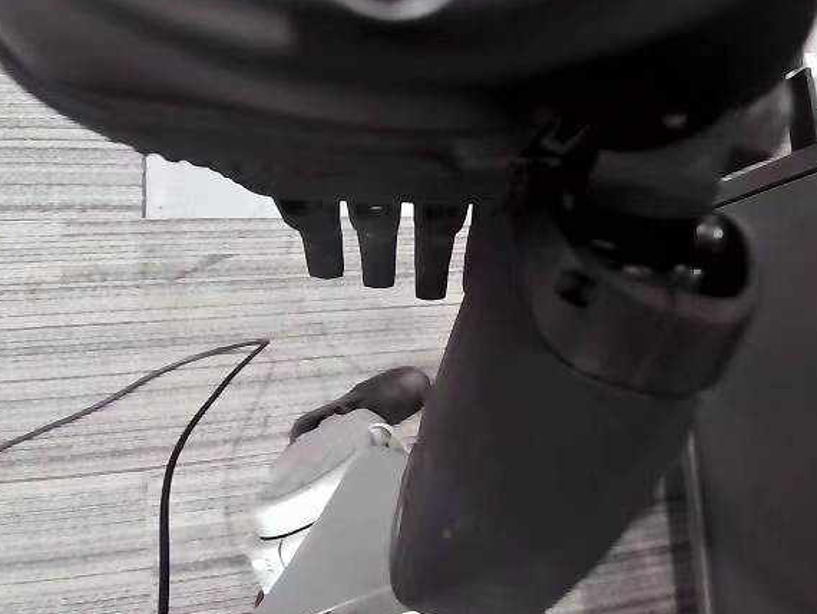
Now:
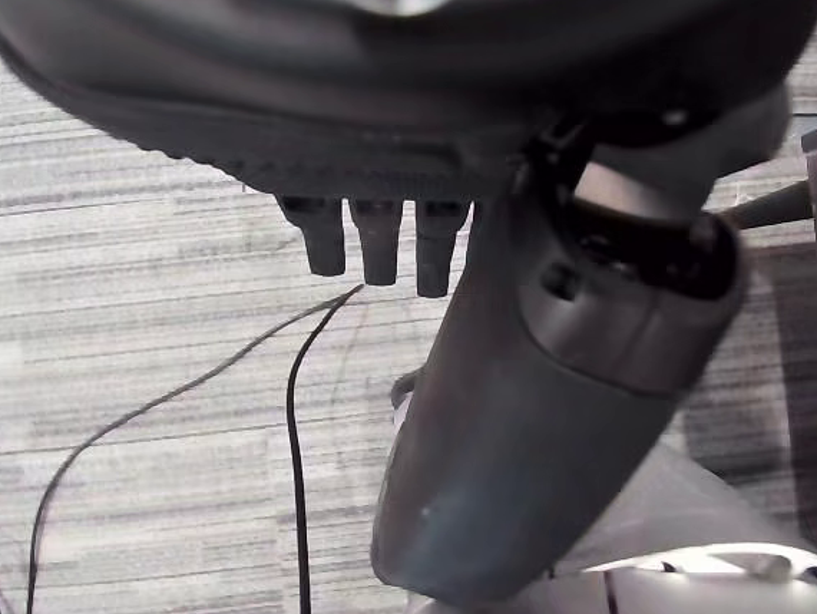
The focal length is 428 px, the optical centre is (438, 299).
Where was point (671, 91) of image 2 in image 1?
on the gripper
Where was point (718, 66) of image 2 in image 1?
on the gripper
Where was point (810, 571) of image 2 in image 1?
out of view
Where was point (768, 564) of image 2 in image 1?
out of view
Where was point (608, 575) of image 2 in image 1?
out of view
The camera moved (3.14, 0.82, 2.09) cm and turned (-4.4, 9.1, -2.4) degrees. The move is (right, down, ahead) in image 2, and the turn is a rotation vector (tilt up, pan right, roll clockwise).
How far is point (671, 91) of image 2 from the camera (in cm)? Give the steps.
Match in image 1: it moves with the camera, so can't triangulate
Depth: about 4.6 cm
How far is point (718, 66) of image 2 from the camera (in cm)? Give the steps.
Match in image 1: it moves with the camera, so can't triangulate
Depth: about 4.4 cm
